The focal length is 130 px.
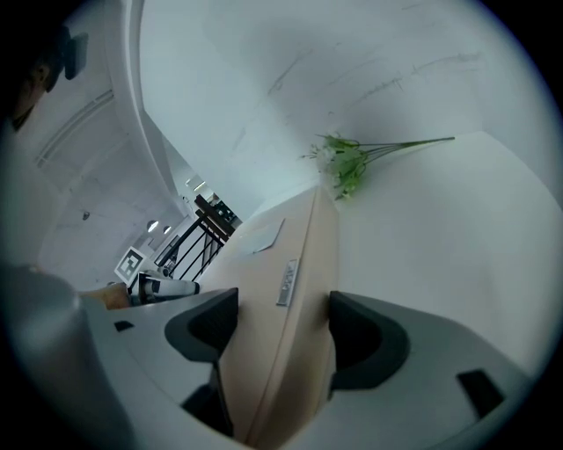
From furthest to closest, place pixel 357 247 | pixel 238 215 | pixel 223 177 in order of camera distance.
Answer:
pixel 238 215, pixel 223 177, pixel 357 247

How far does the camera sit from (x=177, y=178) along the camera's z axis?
11.352ft

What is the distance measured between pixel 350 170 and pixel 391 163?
9.9 centimetres

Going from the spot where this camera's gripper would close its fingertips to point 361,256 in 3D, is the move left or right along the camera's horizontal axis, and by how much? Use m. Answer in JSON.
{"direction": "right", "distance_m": 0.096}

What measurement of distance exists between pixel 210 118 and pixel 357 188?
63.8cm

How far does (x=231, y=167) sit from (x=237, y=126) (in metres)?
0.25

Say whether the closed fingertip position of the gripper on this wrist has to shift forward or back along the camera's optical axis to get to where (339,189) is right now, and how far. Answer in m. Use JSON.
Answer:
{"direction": "forward", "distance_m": 0.114}

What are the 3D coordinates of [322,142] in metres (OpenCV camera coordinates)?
(0.106, -0.222, 0.318)

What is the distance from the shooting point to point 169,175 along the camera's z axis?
2157mm

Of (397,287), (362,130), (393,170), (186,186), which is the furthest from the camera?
(186,186)

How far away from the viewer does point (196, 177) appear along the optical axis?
166.61 inches

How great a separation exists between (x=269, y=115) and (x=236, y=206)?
763mm

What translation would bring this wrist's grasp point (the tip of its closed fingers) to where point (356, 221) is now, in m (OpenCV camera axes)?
(0.114, -0.059, 0.073)

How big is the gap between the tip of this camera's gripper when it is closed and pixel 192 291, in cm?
15.1

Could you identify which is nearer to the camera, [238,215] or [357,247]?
[357,247]

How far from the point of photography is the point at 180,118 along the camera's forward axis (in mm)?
523

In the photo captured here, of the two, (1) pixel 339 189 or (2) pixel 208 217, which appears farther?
(2) pixel 208 217

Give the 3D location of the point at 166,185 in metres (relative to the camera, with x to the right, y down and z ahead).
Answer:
(-2.651, -0.913, 2.391)

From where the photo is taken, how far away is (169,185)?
8.322 feet

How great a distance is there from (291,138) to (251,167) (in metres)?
0.26

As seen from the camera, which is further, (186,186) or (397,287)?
(186,186)

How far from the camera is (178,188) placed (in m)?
3.45

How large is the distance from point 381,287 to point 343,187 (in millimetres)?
170

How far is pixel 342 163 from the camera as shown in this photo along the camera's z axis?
0.659 feet

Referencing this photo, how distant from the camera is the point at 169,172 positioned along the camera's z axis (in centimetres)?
207.7

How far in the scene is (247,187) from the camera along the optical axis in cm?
70.6

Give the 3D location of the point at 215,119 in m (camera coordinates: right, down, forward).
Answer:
(-0.282, -0.442, 0.437)
